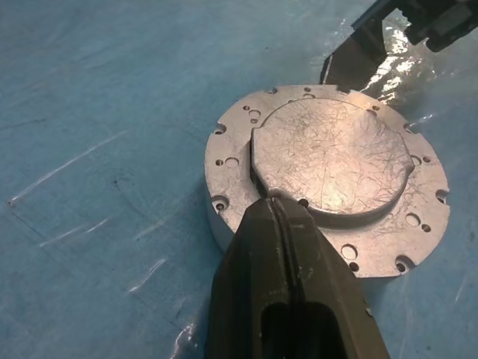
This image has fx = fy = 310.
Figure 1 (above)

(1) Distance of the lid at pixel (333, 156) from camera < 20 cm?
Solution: yes
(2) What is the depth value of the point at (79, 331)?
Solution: 10.3 cm
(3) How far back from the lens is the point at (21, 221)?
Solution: 12.5 cm
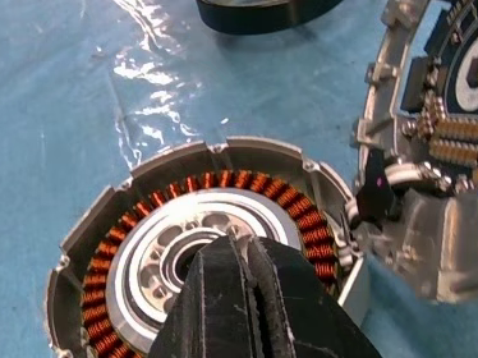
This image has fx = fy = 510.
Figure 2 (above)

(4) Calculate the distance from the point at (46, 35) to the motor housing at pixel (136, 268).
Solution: 27.2 cm
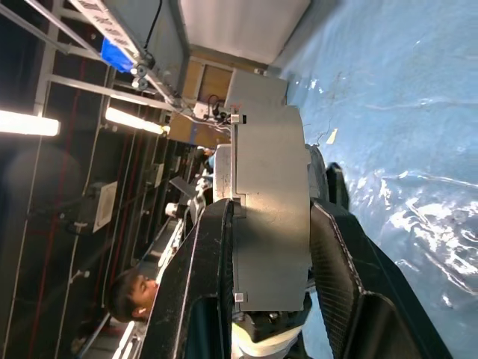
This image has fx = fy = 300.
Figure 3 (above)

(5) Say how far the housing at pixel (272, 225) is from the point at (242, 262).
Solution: 1.6 cm
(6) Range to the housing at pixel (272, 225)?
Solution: 9.4 cm
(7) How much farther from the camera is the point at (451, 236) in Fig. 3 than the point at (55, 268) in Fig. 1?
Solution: 7.7 cm
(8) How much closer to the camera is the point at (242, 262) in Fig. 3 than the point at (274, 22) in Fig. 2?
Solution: 16.4 cm
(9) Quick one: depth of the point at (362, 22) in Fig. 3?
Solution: 42.3 cm
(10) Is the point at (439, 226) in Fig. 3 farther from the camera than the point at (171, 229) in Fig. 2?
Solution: yes
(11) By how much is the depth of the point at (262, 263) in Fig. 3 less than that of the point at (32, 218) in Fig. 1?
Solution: 3.0 cm
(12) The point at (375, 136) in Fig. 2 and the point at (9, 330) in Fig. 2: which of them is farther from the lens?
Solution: the point at (9, 330) in Fig. 2
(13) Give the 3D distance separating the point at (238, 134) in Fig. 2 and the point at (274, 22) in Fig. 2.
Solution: 6.9 cm
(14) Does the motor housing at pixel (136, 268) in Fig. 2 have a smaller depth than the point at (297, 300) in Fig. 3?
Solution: no
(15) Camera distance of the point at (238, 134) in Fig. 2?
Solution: 22.9 cm
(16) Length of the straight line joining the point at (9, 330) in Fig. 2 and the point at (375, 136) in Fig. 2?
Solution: 15.4 cm
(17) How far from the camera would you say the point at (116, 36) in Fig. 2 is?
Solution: 32.9 cm
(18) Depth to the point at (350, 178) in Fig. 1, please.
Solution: 11.4 cm
